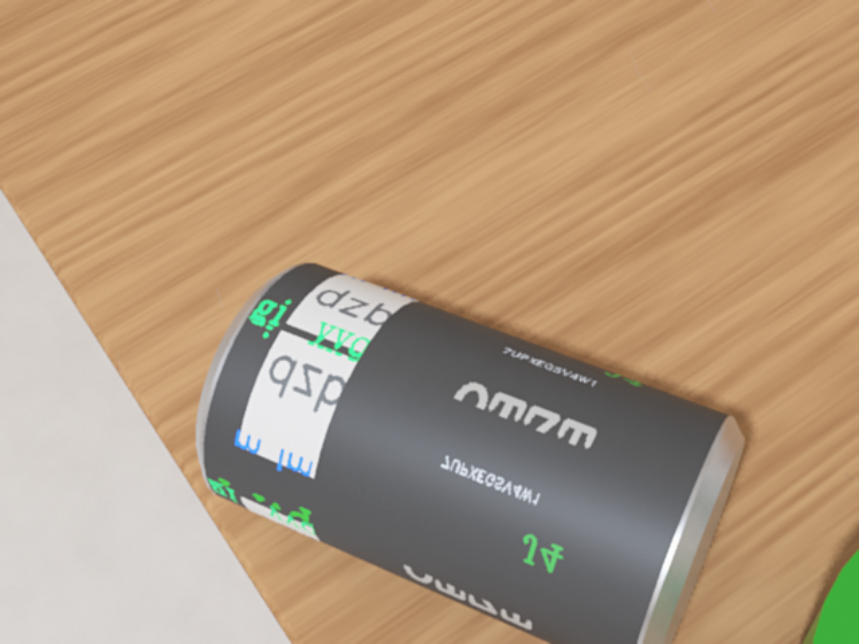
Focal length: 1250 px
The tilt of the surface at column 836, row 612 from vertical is 90°.
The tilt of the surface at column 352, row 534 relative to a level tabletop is 77°.
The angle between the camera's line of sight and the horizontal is 57°.
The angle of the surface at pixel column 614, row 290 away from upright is 90°.
